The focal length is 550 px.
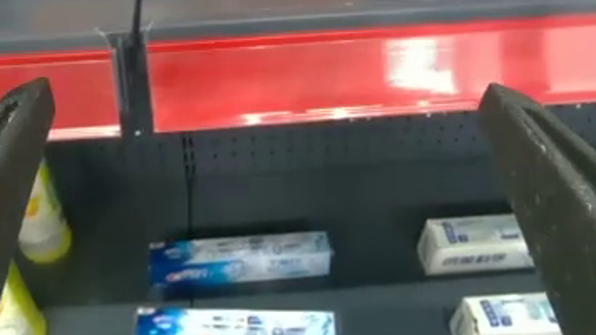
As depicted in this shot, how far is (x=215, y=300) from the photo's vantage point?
2.041 feet

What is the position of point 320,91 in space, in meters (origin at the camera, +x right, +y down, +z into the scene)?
(0.010, -0.035, 0.255)

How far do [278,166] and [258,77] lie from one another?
49.6 centimetres

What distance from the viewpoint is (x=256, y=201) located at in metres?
0.706

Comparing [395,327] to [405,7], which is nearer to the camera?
[405,7]

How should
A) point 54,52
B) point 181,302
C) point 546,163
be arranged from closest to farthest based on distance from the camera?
point 546,163
point 54,52
point 181,302

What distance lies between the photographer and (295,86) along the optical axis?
253mm

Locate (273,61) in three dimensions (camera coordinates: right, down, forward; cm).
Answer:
(-1.1, -4.8, 24.4)

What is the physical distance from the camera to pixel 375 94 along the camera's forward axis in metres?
0.260

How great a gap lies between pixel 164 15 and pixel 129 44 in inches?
0.83

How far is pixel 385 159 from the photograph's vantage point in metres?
0.765

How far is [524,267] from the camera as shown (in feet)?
2.248

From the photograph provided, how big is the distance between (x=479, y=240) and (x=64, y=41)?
53.9 cm

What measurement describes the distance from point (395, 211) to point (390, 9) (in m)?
0.496

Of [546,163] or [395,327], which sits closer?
[546,163]

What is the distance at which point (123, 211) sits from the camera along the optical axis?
674mm

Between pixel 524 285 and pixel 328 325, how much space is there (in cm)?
23.6

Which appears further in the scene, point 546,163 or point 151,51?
point 151,51

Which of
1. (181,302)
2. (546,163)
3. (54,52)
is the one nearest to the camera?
(546,163)

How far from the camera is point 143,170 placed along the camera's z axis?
2.324 feet

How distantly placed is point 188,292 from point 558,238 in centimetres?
56.5

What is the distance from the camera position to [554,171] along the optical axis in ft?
0.350

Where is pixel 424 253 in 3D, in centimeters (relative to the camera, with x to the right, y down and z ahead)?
(14.3, 9.9, 67.0)
